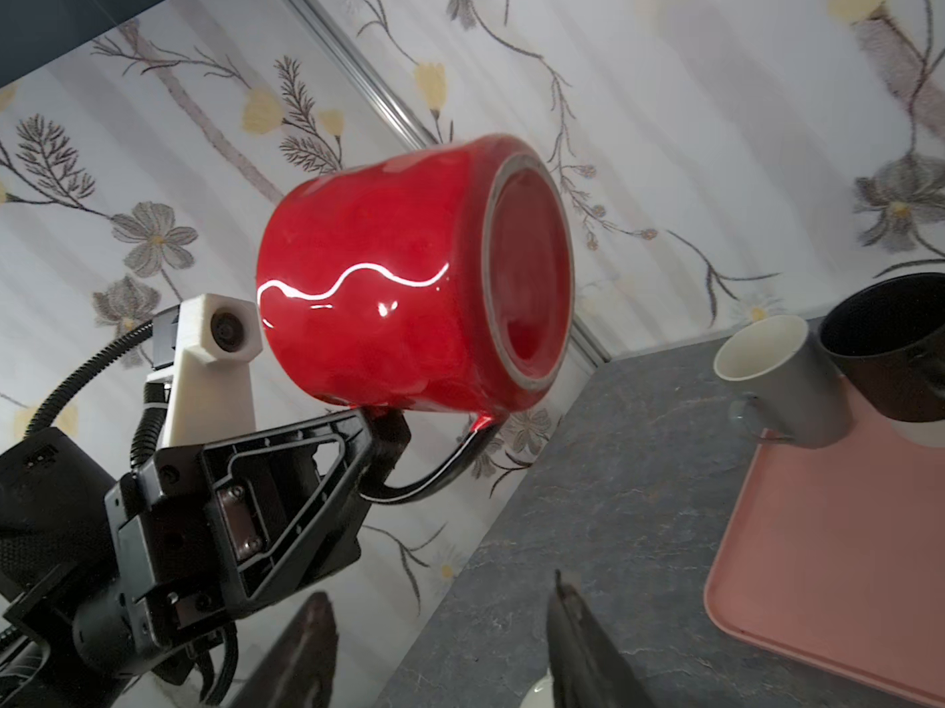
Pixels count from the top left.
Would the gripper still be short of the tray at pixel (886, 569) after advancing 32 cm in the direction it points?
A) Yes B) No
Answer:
B
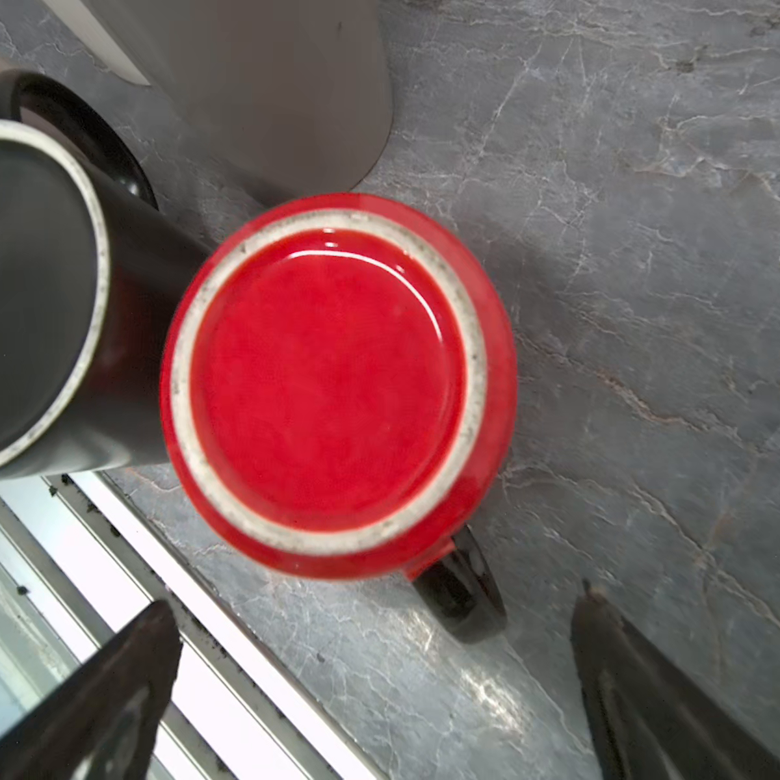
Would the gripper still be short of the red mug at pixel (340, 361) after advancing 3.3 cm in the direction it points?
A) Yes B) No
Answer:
B
